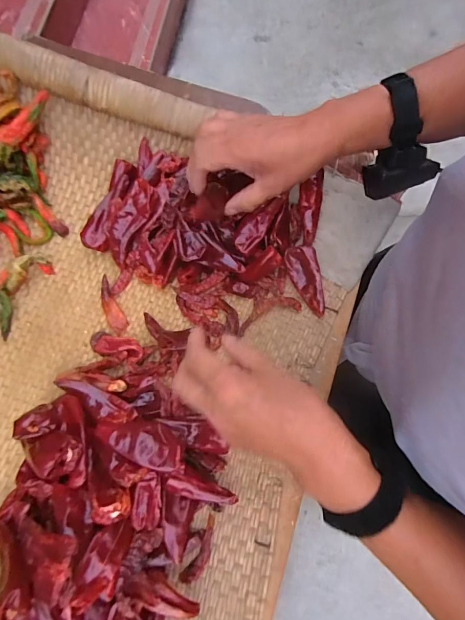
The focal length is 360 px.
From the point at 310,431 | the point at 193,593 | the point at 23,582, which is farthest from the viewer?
the point at 193,593

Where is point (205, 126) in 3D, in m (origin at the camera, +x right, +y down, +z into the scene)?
(-0.026, -0.180, 0.354)

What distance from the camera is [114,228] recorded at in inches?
16.93

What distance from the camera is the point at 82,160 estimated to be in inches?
18.86

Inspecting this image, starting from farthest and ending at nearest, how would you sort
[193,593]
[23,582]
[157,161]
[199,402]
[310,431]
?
[157,161] → [193,593] → [23,582] → [199,402] → [310,431]

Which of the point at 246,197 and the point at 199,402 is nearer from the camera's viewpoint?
the point at 199,402

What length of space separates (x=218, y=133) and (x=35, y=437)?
332mm

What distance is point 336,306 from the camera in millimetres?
409

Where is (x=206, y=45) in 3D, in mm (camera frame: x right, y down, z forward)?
(-107, -1118, 1522)

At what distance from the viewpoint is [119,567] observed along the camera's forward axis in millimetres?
322

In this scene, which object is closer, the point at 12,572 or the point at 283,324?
the point at 12,572

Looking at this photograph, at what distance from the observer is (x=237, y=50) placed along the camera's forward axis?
1.54m

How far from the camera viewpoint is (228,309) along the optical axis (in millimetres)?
431

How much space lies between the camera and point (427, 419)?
214 mm

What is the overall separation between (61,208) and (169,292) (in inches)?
7.29

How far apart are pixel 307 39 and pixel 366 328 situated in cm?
172.2

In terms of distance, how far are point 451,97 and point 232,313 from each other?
0.29 m

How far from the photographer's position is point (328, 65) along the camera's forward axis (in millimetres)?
1551

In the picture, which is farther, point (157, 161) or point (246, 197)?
point (157, 161)

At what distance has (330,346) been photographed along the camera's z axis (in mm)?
398

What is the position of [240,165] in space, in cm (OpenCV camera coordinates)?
(0.7, -13.3, 33.3)

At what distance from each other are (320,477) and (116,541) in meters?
0.21

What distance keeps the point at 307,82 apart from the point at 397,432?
1635mm
